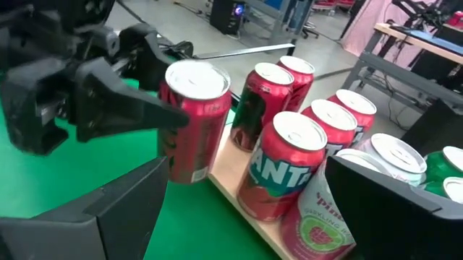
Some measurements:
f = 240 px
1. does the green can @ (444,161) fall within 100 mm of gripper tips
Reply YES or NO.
NO.
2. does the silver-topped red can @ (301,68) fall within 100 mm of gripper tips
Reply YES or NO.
NO.
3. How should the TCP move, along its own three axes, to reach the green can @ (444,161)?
219 mm to the right, 64 mm down, 126 mm forward.
